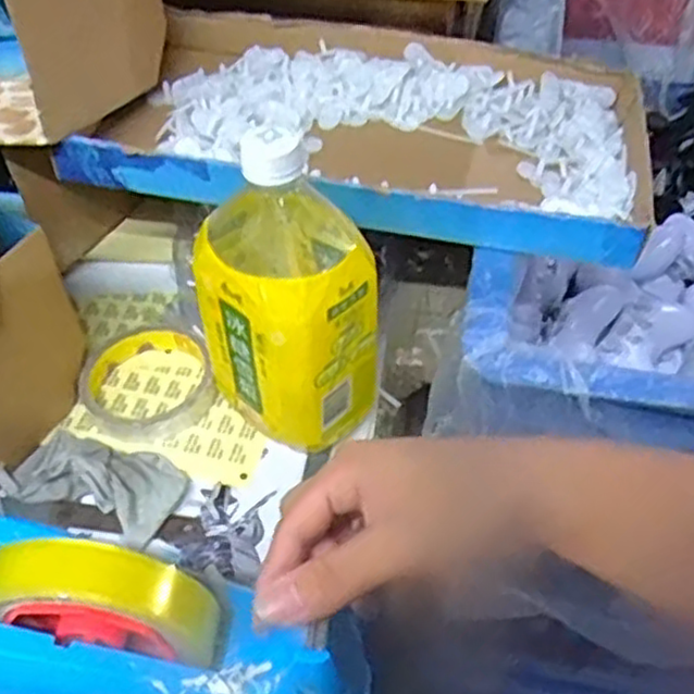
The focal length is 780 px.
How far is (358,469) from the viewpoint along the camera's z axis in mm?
360

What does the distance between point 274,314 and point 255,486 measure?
127 mm

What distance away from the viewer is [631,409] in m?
0.41

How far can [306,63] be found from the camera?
22.95 inches

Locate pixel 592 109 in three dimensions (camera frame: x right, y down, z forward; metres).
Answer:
(0.178, -0.172, 0.567)

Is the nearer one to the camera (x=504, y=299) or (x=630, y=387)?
(x=630, y=387)

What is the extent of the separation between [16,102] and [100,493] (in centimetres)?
23.6

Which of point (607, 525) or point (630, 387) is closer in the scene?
point (607, 525)

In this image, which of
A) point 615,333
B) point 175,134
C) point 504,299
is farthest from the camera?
point 615,333

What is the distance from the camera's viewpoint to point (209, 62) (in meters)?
0.62

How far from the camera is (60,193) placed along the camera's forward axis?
578 millimetres

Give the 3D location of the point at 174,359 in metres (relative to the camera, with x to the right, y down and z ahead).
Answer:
(-0.122, 0.009, 0.554)

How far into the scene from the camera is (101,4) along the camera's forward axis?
19.80 inches

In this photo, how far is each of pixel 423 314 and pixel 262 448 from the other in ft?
0.56

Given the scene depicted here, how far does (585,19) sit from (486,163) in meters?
0.66

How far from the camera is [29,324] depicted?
17.92 inches

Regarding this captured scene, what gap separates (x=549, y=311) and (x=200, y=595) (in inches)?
19.90

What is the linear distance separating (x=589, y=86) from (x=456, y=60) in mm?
100

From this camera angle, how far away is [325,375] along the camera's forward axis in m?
0.44

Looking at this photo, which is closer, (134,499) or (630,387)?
(630,387)

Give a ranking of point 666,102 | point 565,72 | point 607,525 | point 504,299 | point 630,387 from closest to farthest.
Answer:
point 607,525, point 630,387, point 504,299, point 565,72, point 666,102

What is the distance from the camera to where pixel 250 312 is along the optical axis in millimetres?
412

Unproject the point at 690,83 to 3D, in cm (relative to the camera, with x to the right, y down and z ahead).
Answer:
(46.0, -35.3, 104.7)
